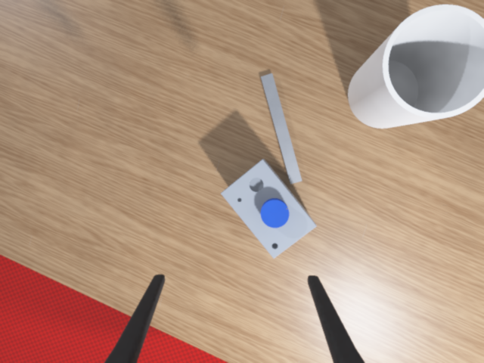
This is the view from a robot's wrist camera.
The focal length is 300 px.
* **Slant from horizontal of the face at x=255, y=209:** 0 deg
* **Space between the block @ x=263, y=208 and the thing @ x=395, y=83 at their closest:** 106 millimetres
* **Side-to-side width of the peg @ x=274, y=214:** 26 millimetres
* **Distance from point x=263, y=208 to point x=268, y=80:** 147 millimetres
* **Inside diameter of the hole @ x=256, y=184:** 14 millimetres
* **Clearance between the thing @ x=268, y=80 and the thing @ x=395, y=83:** 72 millimetres
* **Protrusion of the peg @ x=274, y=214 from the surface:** 12 millimetres
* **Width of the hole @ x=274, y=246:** 6 millimetres
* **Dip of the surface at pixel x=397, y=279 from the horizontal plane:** 0 deg
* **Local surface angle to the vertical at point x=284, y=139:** 90 deg
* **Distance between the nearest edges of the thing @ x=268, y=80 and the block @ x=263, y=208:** 5 millimetres
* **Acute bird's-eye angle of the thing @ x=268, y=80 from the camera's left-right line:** 74 deg
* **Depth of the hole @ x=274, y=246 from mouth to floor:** 5 millimetres
